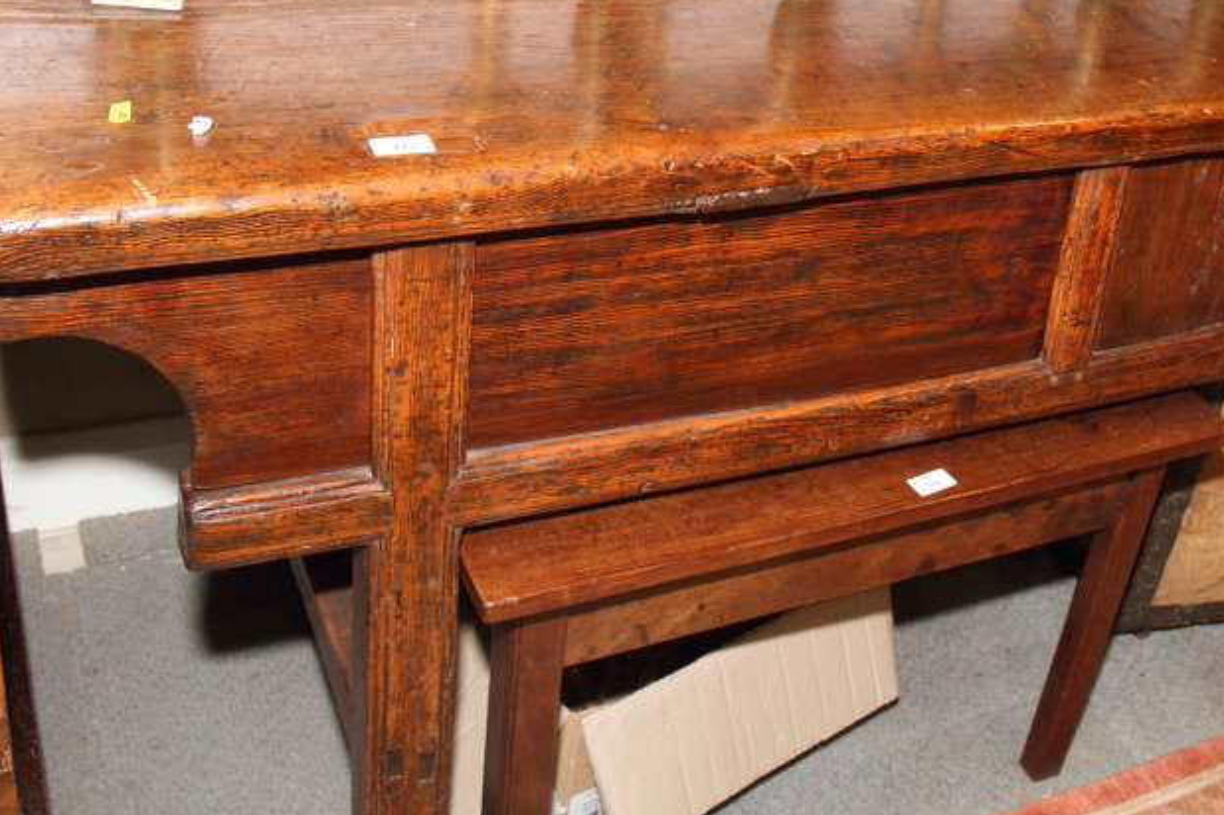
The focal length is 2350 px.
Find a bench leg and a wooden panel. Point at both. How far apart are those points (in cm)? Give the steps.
Bench leg: at (1090, 628), depth ≈ 247.2 cm
Wooden panel: at (758, 307), depth ≈ 200.1 cm
Difference in the image plane ≈ 46.1 cm
Depth difference = 247.2 − 200.1 = 47.1 cm
Total distance = √(difference in the image plane² + depth difference²) = √(46.1² + 47.1²) = 65.9 cm
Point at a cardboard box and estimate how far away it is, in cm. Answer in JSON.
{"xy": [702, 723], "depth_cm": 239.9}
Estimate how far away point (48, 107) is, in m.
1.777
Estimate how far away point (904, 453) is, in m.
2.191
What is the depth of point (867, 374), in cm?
210.1
